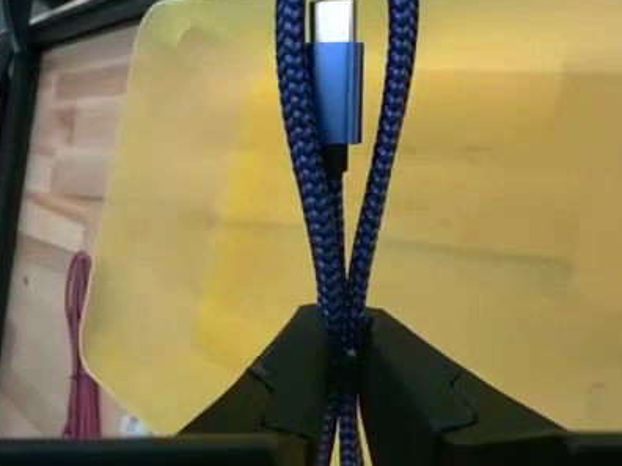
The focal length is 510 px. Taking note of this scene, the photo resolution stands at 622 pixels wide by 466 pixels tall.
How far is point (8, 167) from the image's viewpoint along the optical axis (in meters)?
0.519

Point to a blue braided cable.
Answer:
(318, 203)

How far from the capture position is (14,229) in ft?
1.707

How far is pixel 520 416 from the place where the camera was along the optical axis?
6.2 centimetres

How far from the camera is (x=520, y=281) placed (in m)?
0.185

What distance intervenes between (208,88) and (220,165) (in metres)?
0.044

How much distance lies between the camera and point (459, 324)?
19.8cm

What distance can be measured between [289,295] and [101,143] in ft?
0.805

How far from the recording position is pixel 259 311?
272mm

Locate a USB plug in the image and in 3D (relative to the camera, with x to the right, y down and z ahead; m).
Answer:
(335, 68), at (0.004, -0.027, 0.085)

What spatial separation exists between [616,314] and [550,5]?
10.8 cm

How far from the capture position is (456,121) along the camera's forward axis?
8.19 inches

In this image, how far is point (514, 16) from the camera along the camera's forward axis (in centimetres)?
18.9

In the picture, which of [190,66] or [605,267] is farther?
[190,66]

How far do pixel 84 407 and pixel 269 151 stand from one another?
0.814ft

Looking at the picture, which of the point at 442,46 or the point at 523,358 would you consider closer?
the point at 523,358

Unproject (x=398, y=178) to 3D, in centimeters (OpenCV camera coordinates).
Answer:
(3.8, -2.4, 22.4)

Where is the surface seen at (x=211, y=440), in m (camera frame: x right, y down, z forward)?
(-0.007, 0.014, 0.035)

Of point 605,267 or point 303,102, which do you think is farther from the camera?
point 605,267
